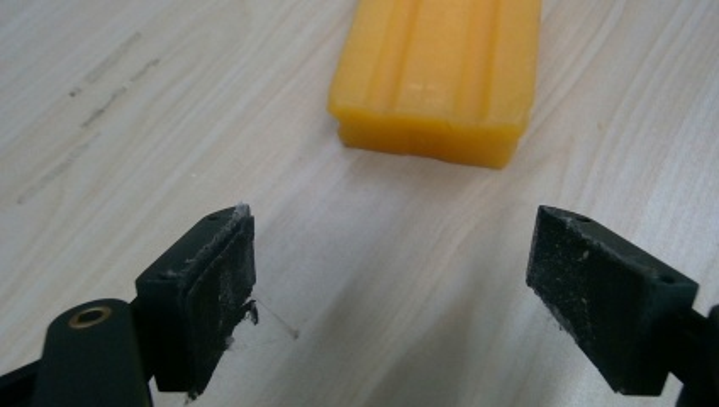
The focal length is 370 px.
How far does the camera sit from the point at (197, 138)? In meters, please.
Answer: about 0.174 m
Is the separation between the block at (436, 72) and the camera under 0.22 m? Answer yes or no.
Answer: yes
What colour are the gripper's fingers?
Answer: The gripper's fingers are black.
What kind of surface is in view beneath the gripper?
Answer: It is a pale surface with a wood-grain pattern.
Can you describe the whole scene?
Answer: A robot gripper with two open, worn-looking black fingers is above a light wood-grain surface. Beyond the fingers, near the top of the view, is a yellow-orange block with grooves along its top. There are a few dark scuff marks on the surface to the left.
